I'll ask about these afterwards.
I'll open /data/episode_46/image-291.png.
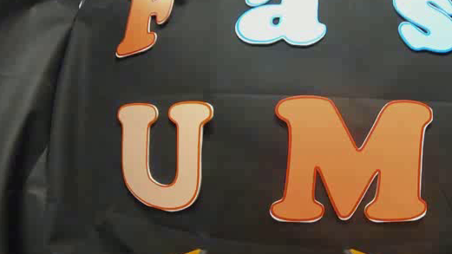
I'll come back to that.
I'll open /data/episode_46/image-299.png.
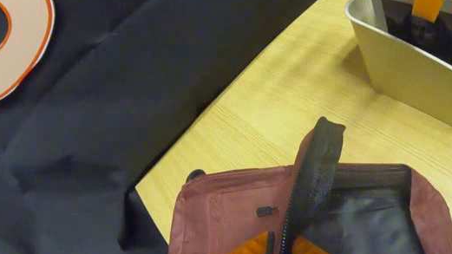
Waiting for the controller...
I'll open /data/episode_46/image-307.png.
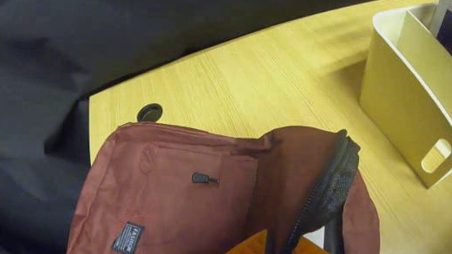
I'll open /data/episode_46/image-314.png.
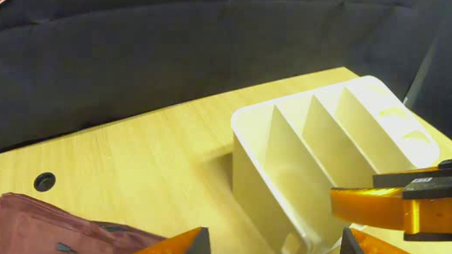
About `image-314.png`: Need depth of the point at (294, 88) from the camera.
82 centimeters
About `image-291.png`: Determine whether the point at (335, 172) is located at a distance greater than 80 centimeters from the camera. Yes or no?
no
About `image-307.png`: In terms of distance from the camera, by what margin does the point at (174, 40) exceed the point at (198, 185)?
21 centimeters
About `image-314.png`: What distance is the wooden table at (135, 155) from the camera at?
58 centimeters
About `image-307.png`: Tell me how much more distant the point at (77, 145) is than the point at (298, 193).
41 centimeters
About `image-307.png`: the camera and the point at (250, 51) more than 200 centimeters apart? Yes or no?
no
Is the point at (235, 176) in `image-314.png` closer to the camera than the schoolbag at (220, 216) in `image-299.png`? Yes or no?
no
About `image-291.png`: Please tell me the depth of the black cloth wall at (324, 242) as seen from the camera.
58 centimeters
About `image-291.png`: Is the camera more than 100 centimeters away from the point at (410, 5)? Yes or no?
no
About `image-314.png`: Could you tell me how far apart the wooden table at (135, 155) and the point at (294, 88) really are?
51 centimeters
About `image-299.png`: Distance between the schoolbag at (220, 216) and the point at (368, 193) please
22 centimeters
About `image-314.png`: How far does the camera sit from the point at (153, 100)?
66 centimeters
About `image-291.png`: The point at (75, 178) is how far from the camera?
78 centimeters
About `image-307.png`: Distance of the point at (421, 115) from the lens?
31 centimeters
